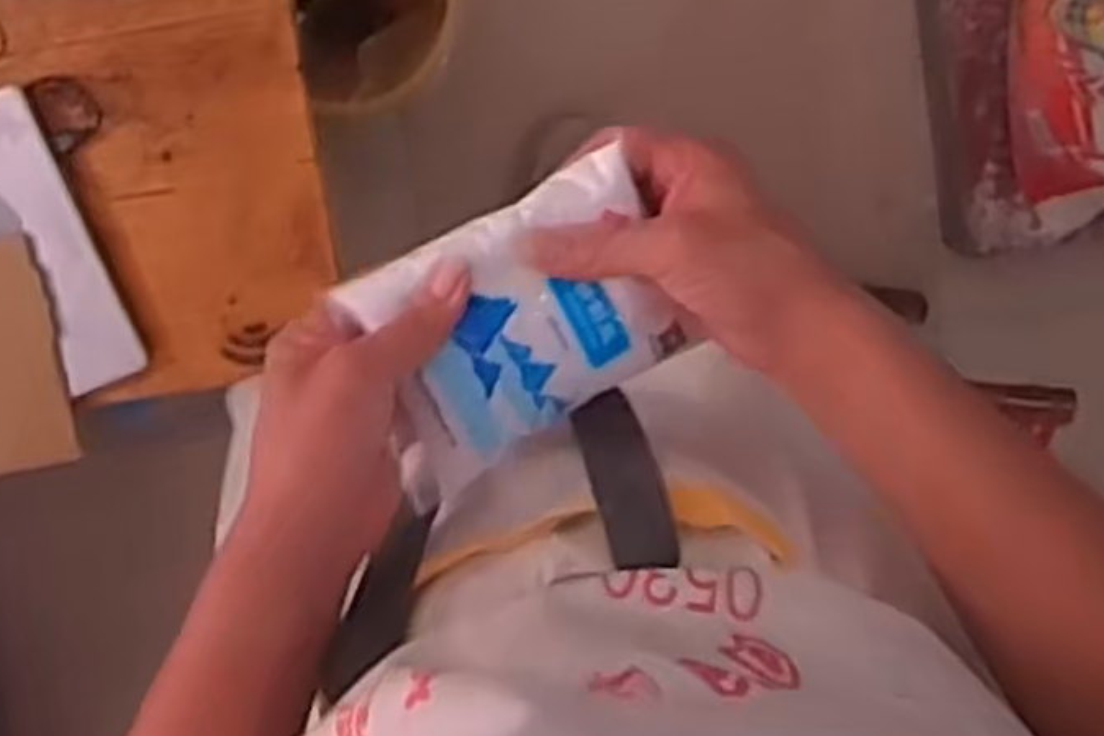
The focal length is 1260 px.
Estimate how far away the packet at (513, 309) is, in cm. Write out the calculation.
Edges: (329, 302), (625, 141)
True span ≈ 15.7 cm
Span in the image = sqrt((625 - 329)^2 + (302 - 141)^2) = 337 px
Depth = focal length * true span / span in the image = 1260 * 15.7 / 337 = 58.7 cm
